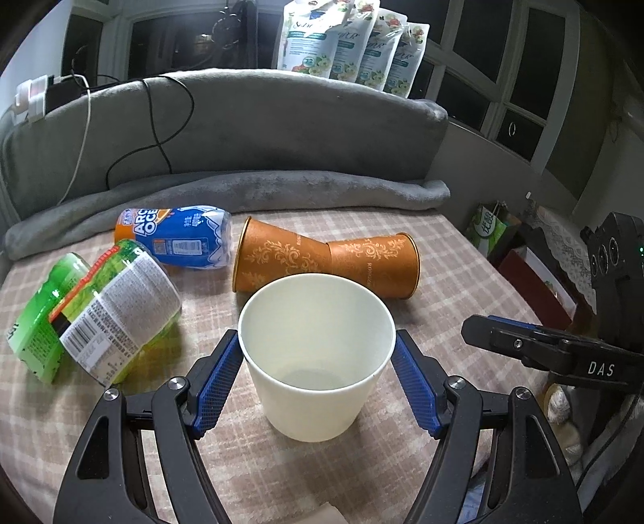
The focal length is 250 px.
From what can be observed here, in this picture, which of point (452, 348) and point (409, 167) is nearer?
point (452, 348)

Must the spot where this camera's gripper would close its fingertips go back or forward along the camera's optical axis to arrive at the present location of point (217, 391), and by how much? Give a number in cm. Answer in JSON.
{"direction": "back", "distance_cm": 5.1}

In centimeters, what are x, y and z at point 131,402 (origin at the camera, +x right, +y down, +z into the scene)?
(-6.7, 4.8, 6.0)

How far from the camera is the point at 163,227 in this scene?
0.652 ft

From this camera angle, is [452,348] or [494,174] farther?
[494,174]

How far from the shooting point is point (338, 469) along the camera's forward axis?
0.431 feet

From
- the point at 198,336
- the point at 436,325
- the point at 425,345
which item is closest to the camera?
the point at 198,336

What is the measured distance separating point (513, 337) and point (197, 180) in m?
0.357

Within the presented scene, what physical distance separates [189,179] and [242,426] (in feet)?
0.982

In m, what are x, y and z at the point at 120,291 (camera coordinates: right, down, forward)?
(-0.127, 0.015, 0.122)

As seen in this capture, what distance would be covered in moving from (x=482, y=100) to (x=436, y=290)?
5.923 feet

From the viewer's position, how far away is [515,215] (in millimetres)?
768

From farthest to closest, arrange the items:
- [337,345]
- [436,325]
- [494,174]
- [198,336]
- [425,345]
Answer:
1. [494,174]
2. [436,325]
3. [425,345]
4. [198,336]
5. [337,345]

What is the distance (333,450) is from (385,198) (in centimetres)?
36.2

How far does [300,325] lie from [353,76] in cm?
48.3

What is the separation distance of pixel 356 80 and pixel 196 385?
54.3cm

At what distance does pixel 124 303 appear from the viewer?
0.402 feet

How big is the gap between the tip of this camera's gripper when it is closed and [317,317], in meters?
0.017

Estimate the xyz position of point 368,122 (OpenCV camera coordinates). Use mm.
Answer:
(82, -232, 341)

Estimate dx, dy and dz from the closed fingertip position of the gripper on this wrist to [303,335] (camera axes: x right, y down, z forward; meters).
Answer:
(-0.008, 0.007, 0.020)

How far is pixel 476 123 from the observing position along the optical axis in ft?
4.250

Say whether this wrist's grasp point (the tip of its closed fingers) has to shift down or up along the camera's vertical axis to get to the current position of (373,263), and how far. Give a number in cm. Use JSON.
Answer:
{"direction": "up", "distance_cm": 3.9}

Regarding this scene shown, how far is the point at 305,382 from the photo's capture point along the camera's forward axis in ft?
0.493

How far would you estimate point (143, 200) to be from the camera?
0.258 meters

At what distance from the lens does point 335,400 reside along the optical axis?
0.088 meters

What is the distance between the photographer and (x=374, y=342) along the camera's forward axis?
0.412ft

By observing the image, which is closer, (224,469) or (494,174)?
(224,469)
